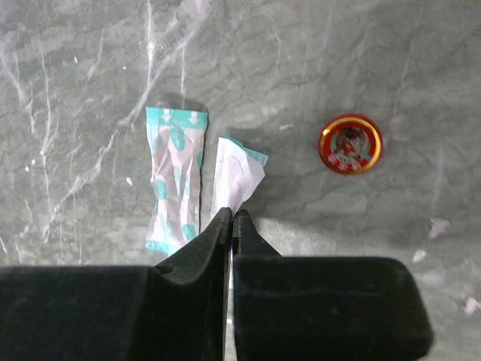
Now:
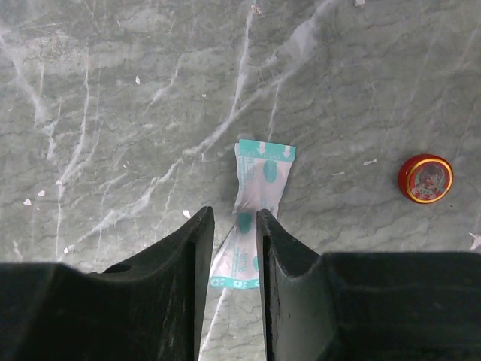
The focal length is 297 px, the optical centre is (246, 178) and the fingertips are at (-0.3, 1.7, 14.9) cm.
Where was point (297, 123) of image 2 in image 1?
[206, 87]
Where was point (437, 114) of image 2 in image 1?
[360, 62]
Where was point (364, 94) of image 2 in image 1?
[269, 47]
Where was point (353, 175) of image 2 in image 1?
[270, 142]
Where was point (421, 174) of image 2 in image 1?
[337, 138]
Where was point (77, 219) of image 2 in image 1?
[57, 183]
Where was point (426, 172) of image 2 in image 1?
[343, 136]
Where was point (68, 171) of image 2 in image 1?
[45, 143]
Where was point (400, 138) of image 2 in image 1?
[318, 95]
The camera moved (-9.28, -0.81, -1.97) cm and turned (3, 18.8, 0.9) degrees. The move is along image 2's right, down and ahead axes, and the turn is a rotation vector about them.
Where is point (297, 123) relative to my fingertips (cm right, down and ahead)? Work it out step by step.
Same point in image 1: (206, 87)
Lens distortion: small
Without the rotation = (206, 87) rotated by (-3, -18.8, -0.9) degrees = (98, 97)
Shift in x = 98 − 297 = -199 px
Pixels from centre = 98 − 246 = -148 px
Depth = (focal length × move right − pixels from centre × move ahead) ÷ shift = (297 × (-9.28) − (-148) × (-1.97)) ÷ (-199) = (-2756.16 − 291.56) ÷ (-199) = -3047.72 ÷ (-199) = 15.3 cm
Right of the camera = (x − centre x) × depth ÷ focal length = (297 − 246) × 15.3 ÷ 297 = 2.6 cm
Down from the camera = (y − centre y) × depth ÷ focal length = (123 − 178) × 15.3 ÷ 297 = -2.8 cm
From the fingertips = (right, down, depth) − fingertips = (2.6, -2.8, 15.3) − (-0.3, 1.7, 14.9) = (2.9, -4.5, 0.4) cm
Is that point where the fingertips would close? no
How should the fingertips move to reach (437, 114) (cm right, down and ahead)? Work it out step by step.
Same point in image 1: (360, 62)
Lens distortion: small
Without the rotation = (360, 62) rotated by (-3, -18.8, -0.9) degrees = (255, 86)
Shift in x = 255 − 437 = -182 px
Pixels from centre = 255 − 246 = 9 px
Depth = (focal length × move right − pixels from centre × move ahead) ÷ shift = (297 × (-9.28) − 9 × (-1.97)) ÷ (-182) = (-2756.16 − (-17.73)) ÷ (-182) = -2738.43 ÷ (-182) = 15.0 cm
Right of the camera ≈ 9.8 cm
Down from the camera ≈ -3.3 cm
From the fingertips = (right, down, depth) − fingertips = (9.8, -3.3, 15.0) − (-0.3, 1.7, 14.9) = (10.1, -5.0, 0.1) cm
Is that point where the fingertips would close? no
